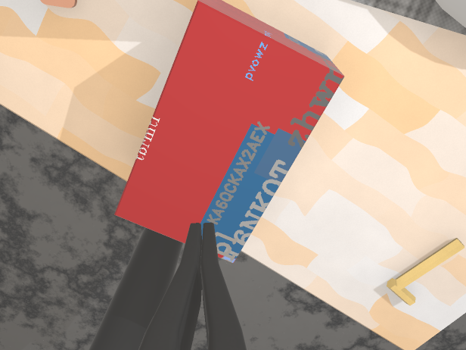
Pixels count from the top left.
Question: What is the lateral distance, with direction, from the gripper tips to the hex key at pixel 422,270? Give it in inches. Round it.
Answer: right 6 in

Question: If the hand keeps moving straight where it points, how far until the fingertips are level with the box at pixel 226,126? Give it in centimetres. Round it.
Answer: 6 cm

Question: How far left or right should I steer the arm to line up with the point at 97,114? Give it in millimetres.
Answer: left 71 mm

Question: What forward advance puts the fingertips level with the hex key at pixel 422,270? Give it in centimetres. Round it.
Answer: 9 cm

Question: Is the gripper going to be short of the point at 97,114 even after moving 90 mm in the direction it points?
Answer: yes

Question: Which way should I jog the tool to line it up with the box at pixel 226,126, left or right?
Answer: right

